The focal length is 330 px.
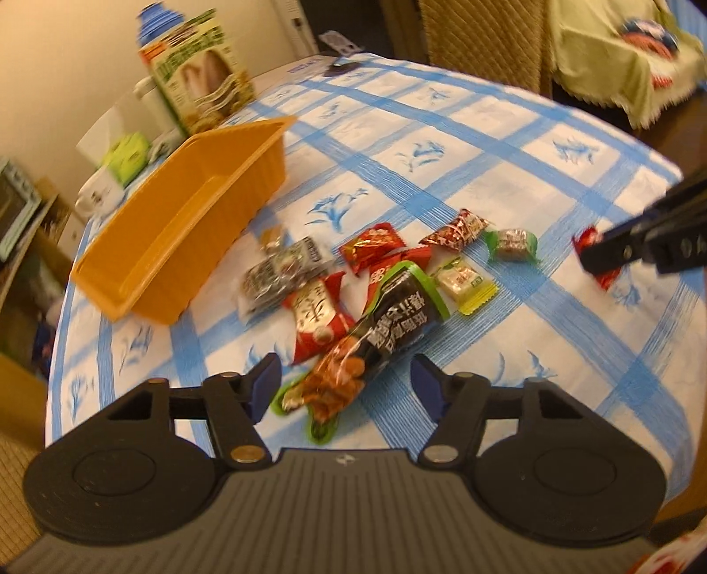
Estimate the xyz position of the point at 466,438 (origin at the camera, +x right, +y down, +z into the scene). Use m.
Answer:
(0.027, 0.036, 0.064)

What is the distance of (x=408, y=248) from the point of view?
24.7 centimetres

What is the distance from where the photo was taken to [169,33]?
431 mm

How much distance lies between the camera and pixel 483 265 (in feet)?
0.713

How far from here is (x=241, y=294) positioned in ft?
0.808

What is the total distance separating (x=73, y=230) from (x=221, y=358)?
136.1 centimetres

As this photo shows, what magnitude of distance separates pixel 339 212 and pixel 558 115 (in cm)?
29.9

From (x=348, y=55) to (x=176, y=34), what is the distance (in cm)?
35.4

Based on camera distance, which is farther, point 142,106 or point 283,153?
point 142,106

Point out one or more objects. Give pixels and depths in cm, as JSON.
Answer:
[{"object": "blue-checked tablecloth", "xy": [508, 177], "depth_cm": 26.2}, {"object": "empty orange bin", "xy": [248, 177], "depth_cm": 29.9}, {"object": "long black-and-orange snack packet", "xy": [389, 318], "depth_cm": 17.8}]

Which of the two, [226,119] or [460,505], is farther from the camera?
[226,119]

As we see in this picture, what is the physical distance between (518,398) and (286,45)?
1.480 m

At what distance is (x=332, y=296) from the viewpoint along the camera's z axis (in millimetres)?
215

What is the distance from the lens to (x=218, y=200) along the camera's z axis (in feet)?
0.850

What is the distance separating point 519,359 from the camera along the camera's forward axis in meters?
0.170

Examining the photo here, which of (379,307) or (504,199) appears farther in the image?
(504,199)

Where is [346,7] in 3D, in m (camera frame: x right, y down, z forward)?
(0.005, -0.929, 0.843)

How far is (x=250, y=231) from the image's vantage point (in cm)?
32.4
